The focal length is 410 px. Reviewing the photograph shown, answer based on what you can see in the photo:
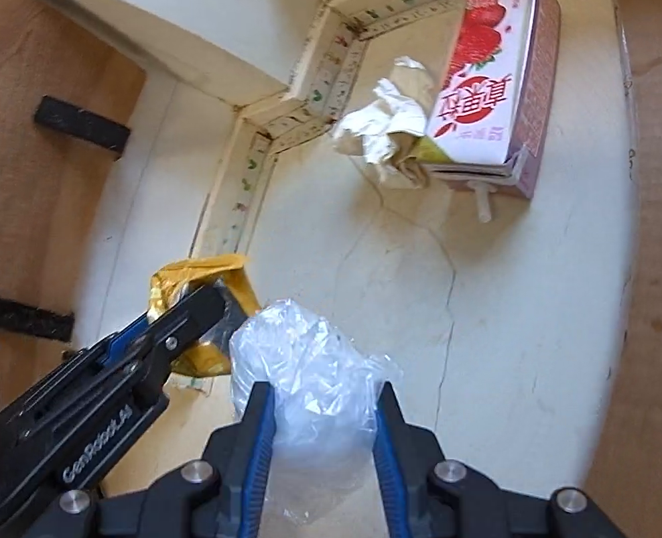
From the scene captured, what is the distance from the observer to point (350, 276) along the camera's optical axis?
0.267 m

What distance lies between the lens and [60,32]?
21.3cm

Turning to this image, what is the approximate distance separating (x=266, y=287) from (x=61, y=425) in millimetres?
232

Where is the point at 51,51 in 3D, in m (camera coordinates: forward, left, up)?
(0.212, 0.198, 0.159)

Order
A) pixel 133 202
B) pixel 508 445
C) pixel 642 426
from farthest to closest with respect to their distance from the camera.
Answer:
1. pixel 133 202
2. pixel 508 445
3. pixel 642 426

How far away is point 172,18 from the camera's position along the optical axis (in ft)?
0.801

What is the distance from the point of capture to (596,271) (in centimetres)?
15.3

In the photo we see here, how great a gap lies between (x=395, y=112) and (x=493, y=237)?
97 mm

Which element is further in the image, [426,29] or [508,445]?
[426,29]

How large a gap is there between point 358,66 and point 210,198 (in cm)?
18.3

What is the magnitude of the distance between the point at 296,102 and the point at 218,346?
0.215 meters

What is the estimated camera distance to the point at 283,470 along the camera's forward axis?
118 mm

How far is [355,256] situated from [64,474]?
212 millimetres

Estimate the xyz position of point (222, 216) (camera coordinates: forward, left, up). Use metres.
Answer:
(0.373, 0.101, 0.050)

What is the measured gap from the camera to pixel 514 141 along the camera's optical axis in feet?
0.536

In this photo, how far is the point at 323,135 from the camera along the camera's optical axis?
335mm

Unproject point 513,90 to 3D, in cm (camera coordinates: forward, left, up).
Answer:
(16.3, -8.4, 8.3)

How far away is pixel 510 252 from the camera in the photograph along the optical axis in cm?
18.8

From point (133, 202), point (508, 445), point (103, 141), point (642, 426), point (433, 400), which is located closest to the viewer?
point (642, 426)

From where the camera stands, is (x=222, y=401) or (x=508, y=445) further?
(x=222, y=401)

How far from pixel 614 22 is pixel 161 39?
316 millimetres

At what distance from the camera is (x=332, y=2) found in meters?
0.314
